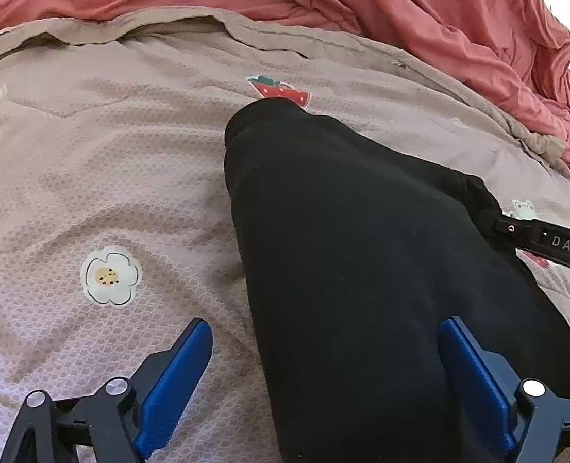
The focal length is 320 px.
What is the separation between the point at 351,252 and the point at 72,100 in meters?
0.264

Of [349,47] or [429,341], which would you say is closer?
[429,341]

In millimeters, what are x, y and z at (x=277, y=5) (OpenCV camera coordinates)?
(-23, -343, 397)

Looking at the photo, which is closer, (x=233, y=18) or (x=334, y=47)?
(x=233, y=18)

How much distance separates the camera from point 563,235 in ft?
0.404

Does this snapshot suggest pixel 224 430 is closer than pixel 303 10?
Yes

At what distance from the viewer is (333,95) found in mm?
309

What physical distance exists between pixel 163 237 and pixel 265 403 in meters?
0.101

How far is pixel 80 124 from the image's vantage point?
201mm

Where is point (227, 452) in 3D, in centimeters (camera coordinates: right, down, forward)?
(-2.7, 9.0, 10.7)

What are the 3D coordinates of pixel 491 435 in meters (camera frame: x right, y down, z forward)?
(0.051, 0.053, 0.056)

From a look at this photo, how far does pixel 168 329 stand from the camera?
0.137m

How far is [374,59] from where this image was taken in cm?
38.5

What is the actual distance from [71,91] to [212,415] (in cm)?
28.4

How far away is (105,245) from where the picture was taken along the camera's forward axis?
0.504ft

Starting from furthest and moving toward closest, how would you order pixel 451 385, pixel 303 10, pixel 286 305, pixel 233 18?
pixel 303 10
pixel 233 18
pixel 286 305
pixel 451 385

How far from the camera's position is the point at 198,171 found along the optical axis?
204mm

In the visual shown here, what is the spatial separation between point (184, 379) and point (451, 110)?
45.9 cm

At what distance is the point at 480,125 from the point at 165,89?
0.436m

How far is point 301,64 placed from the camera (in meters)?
0.345

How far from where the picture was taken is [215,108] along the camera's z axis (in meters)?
0.241

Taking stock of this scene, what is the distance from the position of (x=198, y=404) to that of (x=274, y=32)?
415 millimetres

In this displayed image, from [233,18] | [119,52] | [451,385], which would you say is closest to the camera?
[451,385]
